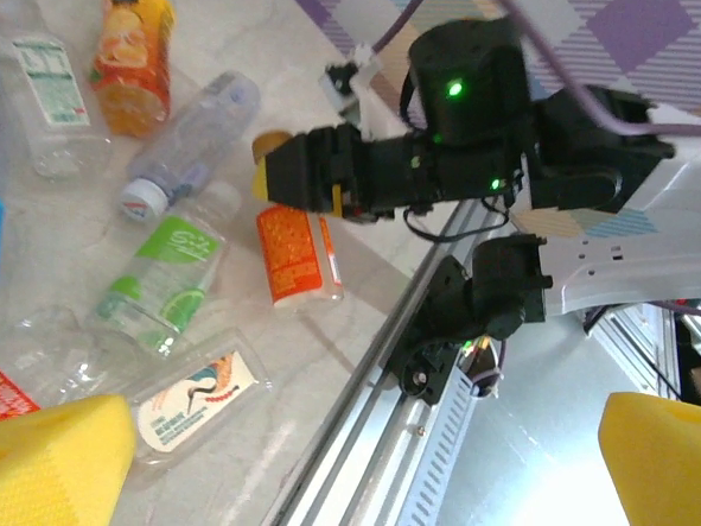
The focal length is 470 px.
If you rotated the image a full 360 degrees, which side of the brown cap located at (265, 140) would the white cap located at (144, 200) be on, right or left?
left
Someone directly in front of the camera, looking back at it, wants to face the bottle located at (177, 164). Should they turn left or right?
right
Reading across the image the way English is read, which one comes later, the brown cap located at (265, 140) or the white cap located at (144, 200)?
the brown cap
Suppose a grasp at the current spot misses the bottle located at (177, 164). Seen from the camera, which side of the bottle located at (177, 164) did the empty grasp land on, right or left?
right
